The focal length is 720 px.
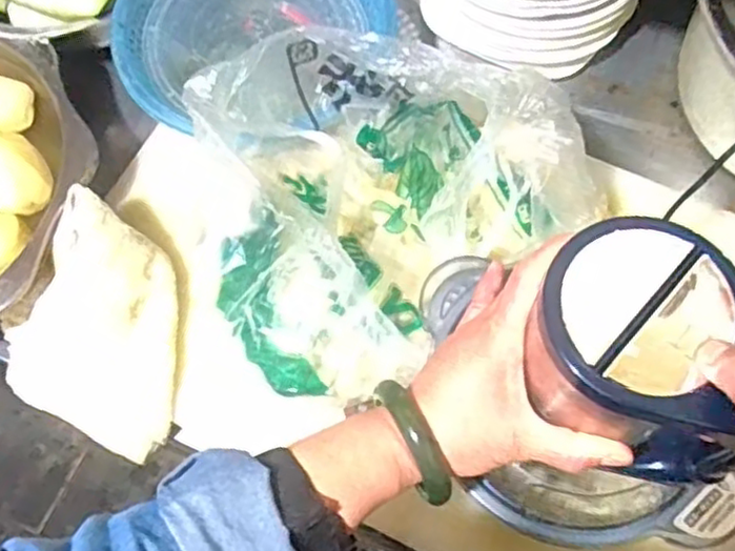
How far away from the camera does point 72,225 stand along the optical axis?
1.974 ft

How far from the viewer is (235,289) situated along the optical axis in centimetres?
53.6

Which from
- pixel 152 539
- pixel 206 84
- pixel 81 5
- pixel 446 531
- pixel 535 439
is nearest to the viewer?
pixel 152 539

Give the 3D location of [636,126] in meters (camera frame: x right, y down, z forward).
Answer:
(0.277, -0.153, 0.745)

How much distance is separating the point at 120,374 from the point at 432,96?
340mm

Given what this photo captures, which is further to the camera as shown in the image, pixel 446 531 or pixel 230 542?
pixel 446 531

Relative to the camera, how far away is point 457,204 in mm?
551

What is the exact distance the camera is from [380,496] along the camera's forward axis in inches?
14.99

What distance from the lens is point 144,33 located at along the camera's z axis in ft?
2.215

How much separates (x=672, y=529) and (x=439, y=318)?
0.639 feet

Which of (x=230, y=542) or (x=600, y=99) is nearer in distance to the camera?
(x=230, y=542)

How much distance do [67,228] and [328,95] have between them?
243 mm

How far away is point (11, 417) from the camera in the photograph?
4.496 ft

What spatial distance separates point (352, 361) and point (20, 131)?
0.410 metres

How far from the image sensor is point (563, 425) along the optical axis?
385 millimetres

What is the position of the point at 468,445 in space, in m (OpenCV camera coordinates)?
(0.054, 0.092, 0.391)

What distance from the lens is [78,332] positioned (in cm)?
60.1

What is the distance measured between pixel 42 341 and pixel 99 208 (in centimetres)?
12.0

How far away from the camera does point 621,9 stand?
2.322 feet

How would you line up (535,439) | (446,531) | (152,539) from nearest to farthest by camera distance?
(152,539) → (535,439) → (446,531)

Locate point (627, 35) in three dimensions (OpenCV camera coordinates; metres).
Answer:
(0.272, -0.251, 0.758)

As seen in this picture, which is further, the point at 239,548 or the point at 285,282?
the point at 285,282

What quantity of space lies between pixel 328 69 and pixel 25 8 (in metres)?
0.345
